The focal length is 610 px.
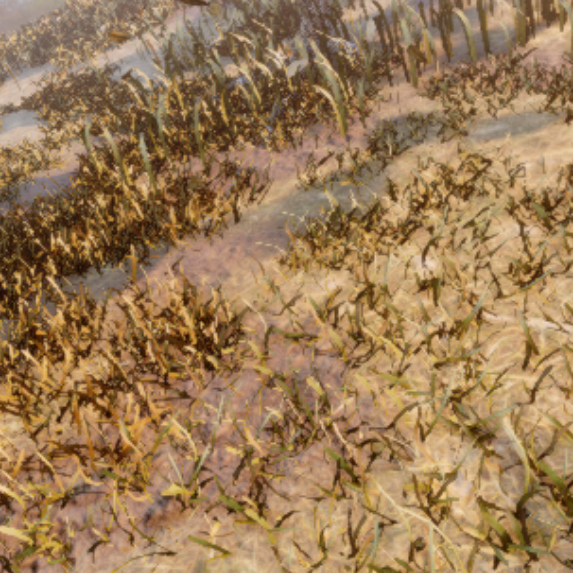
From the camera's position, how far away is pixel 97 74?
17353 mm

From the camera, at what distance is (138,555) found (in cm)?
357

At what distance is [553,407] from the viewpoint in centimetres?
363

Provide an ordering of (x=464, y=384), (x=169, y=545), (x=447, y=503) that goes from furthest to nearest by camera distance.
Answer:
(x=464, y=384), (x=169, y=545), (x=447, y=503)

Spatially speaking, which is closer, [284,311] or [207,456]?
[207,456]

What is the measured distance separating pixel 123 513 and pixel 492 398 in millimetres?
2441

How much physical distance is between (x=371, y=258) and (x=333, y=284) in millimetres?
412

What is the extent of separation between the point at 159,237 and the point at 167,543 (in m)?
4.32

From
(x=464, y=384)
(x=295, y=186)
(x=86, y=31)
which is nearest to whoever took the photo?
(x=464, y=384)

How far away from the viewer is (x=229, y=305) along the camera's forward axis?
5248 millimetres

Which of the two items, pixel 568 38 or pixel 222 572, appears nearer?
pixel 222 572

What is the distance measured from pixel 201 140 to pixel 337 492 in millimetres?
7019

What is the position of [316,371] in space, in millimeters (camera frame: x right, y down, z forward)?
(191, 561, 4018)

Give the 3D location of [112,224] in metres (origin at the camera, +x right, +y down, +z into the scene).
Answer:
(-2.24, -0.80, 7.64)

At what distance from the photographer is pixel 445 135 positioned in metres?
7.58

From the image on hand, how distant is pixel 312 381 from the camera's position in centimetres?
439

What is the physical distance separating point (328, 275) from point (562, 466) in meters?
2.74

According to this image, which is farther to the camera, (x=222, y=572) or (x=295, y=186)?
(x=295, y=186)

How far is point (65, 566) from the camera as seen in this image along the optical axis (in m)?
3.53

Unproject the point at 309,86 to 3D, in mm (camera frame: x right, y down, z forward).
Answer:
(343, -3212, 9701)

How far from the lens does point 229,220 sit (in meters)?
7.26

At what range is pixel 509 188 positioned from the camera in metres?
5.98

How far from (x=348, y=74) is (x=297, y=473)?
8.50m
